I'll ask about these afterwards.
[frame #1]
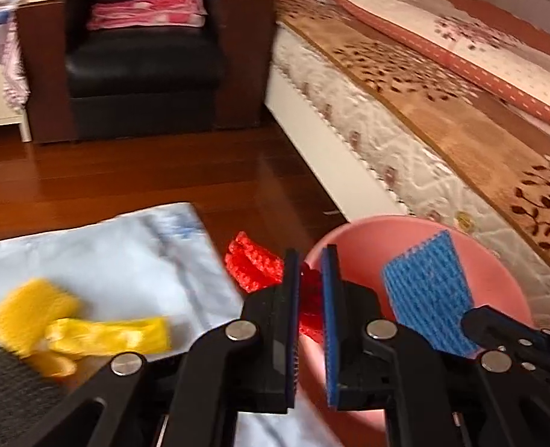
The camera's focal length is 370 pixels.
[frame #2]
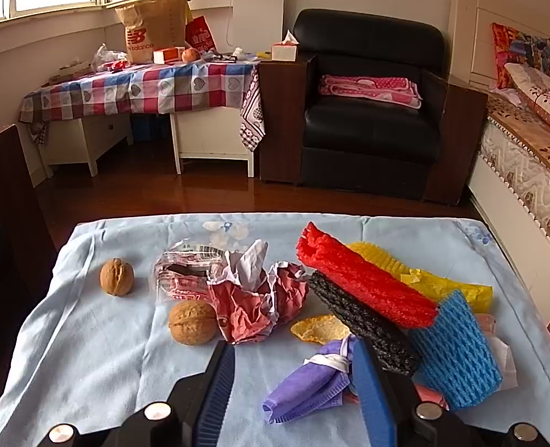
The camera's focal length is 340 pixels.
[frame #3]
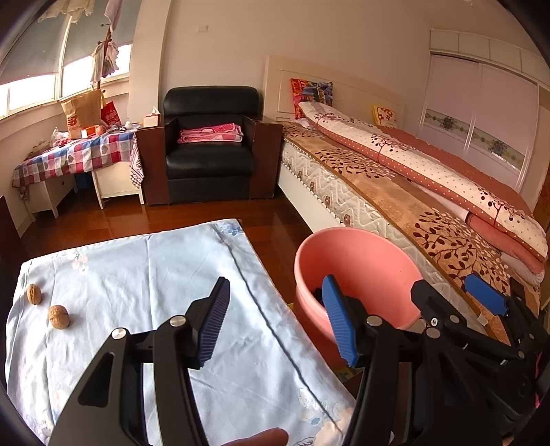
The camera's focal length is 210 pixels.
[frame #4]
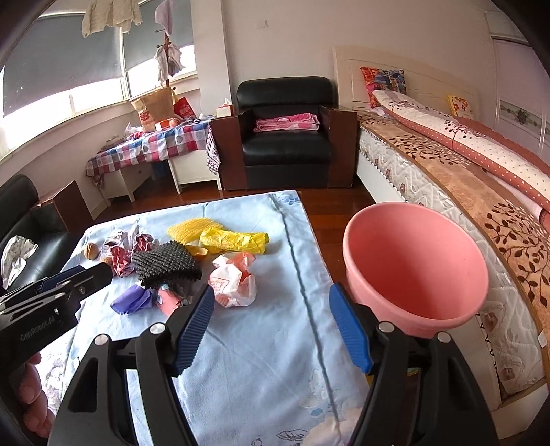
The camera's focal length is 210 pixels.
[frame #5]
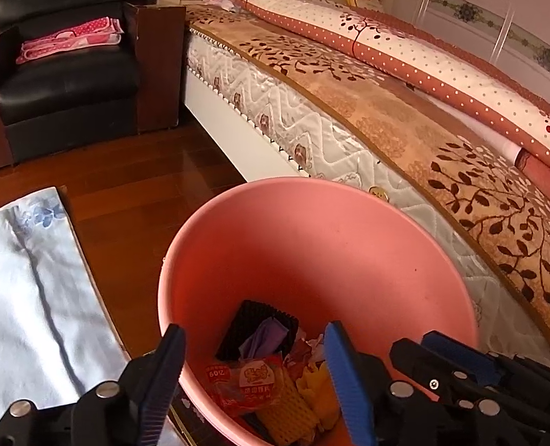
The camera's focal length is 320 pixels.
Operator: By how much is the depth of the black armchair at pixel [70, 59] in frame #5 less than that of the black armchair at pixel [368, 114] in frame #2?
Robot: 40 cm
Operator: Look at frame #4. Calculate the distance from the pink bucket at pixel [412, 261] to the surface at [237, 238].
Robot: 32 cm
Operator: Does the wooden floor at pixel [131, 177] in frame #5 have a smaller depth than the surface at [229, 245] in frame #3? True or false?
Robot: false
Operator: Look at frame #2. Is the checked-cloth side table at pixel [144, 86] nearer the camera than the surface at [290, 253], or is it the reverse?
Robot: the surface at [290, 253]
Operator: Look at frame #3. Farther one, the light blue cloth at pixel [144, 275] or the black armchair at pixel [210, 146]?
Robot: the black armchair
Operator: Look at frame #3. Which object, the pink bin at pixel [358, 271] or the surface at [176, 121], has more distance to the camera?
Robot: the surface at [176, 121]
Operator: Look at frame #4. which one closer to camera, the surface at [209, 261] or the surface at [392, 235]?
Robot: the surface at [209, 261]
